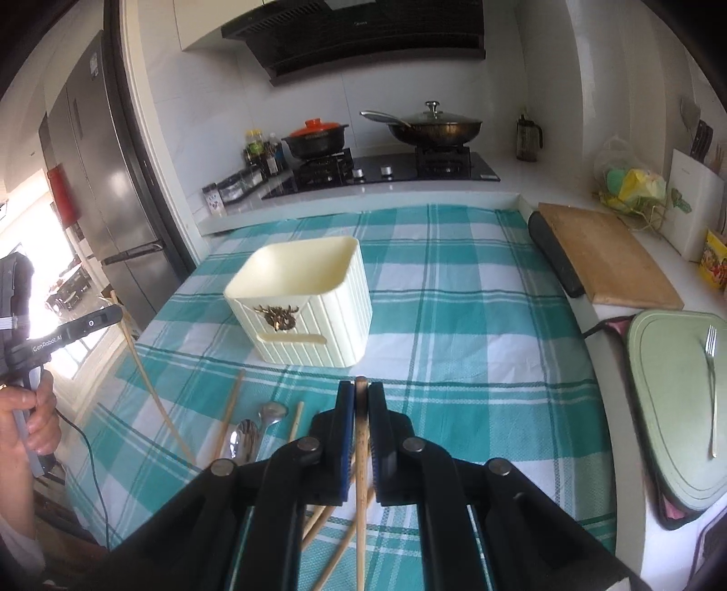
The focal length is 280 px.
How much farther away does the point at <175, 259> sit than the point at <357, 303>? Use centimetres.
55.9cm

How much farther away does the point at <261, 130> sit than the point at <196, 136>? Use centimetres.
32.5cm

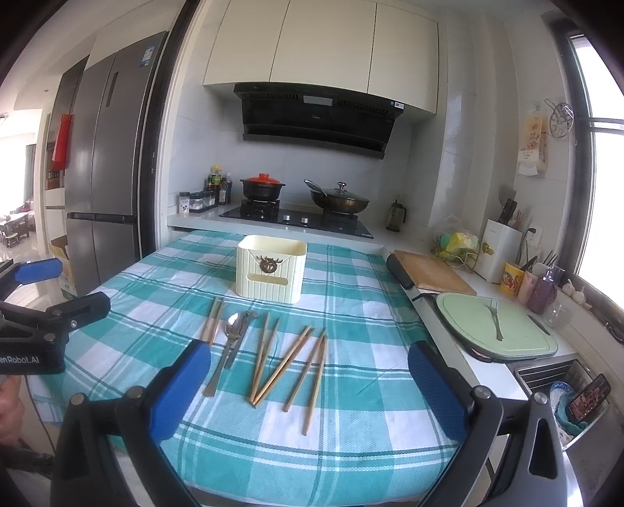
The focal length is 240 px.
How much farther away does the point at <360, 408> sit than the point at <167, 374>? Use centimetres.
23.3cm

How much farther away does the point at <376, 139> sit than the point at <247, 242>? Use centimetres.
61.5cm

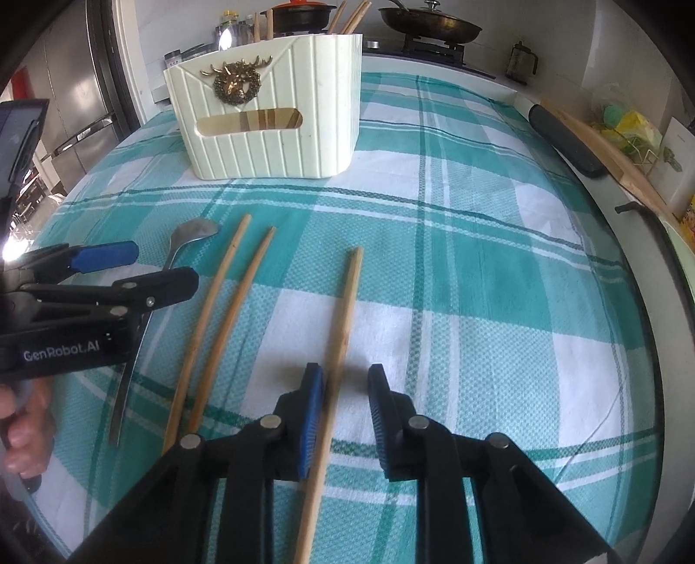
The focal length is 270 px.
How much farther away does the point at <153, 318> sit than the point at <237, 427>? Use centimetres.
2.9cm

